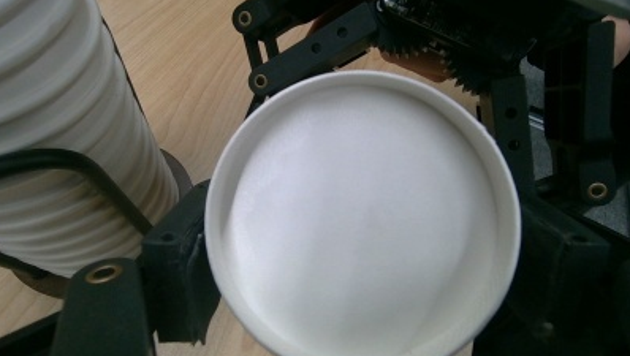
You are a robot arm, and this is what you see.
From the viewpoint of this photo, point x=211, y=75 is 29.6 centimeters away.
Going straight from point x=68, y=94 to point x=133, y=238 covers 9.6 centimeters.
The z-distance from the camera to point x=387, y=266 is 7.4 centimeters.
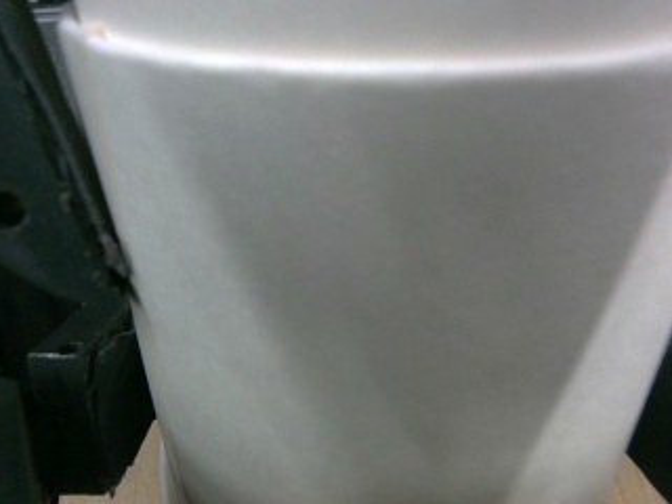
From the viewpoint of this photo, point x=460, y=173 is 3.9 centimeters away.
Going straight from point x=103, y=418 to point x=576, y=135 covers 6.9 centimeters.
The z-distance from the camera to point x=568, y=404 is 5.6 centimeters.
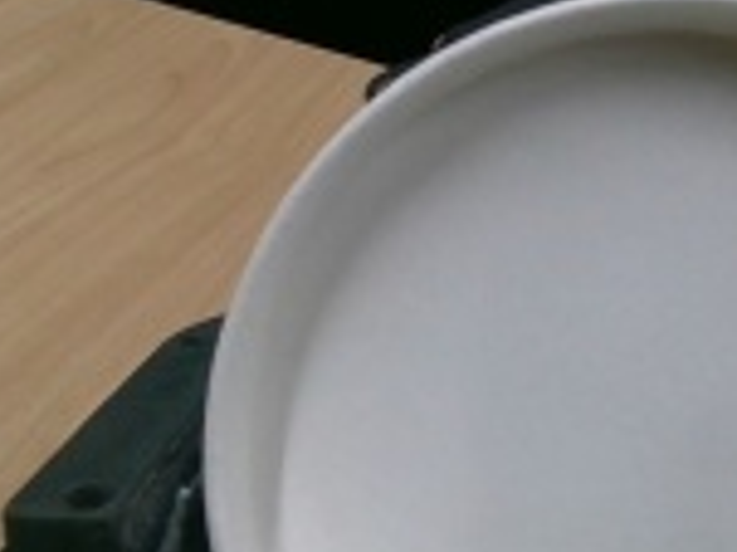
From the viewpoint of this photo, point x=46, y=451 is 33.1 centimeters away.
Going straight from point x=192, y=378 to point x=70, y=349 covers 29.1 centimeters.
The z-distance from the camera to point x=305, y=148 is 47.5 centimeters.
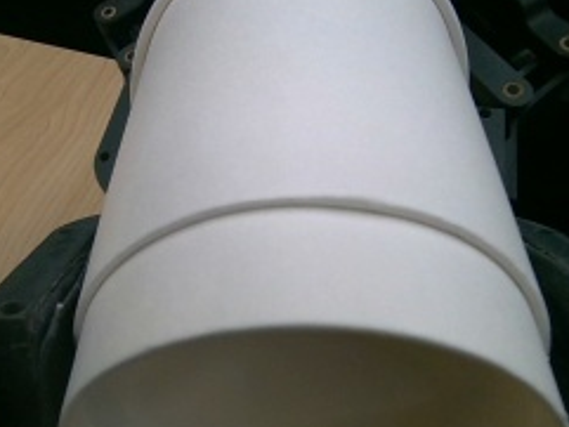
From the viewpoint of this photo, point x=308, y=29 is 7.9 centimeters away.
Going straight from point x=22, y=206 to point x=88, y=338 covers 28.2 centimeters.
The z-distance from the camera to point x=556, y=218 is 38.2 centimeters.
